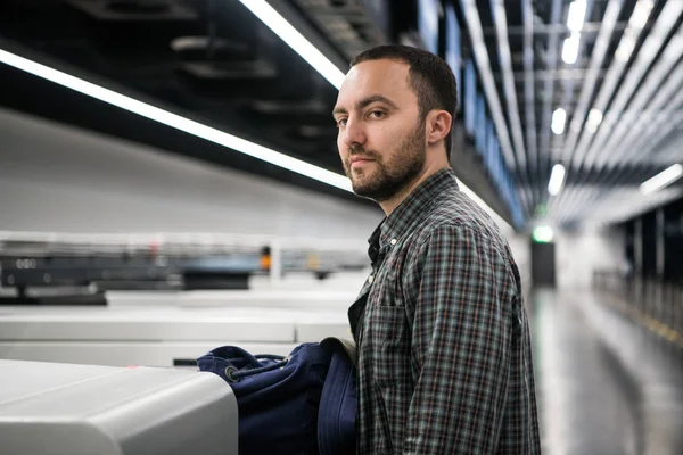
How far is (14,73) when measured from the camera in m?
8.10

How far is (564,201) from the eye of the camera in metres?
31.7

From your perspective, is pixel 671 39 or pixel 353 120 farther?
pixel 671 39

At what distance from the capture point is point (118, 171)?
11.0m

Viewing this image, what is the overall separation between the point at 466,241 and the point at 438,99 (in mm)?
365

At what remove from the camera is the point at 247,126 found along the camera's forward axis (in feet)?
33.1

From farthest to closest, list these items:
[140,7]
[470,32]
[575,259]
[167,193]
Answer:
[575,259]
[167,193]
[470,32]
[140,7]

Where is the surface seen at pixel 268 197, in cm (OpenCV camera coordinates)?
(-153, -63, 1609)

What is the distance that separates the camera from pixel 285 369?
4.67 feet

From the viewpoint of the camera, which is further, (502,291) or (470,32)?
(470,32)

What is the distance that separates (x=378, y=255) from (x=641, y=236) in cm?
3515

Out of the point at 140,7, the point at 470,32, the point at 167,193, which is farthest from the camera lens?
the point at 167,193

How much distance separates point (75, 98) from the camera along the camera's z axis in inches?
377

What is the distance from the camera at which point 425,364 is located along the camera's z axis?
1.25 m

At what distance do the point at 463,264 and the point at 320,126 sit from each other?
361 inches

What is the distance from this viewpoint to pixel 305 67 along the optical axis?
7344 mm

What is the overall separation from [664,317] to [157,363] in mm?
16283

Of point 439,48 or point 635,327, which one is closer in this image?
point 439,48

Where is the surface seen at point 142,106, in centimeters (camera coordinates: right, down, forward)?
(-131, -80, 509)

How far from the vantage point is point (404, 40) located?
4.98 metres

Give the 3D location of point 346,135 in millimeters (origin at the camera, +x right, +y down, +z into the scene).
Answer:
(10, -178, 1497)

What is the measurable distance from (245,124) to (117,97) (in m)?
5.33

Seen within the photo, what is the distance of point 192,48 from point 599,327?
13.4 meters
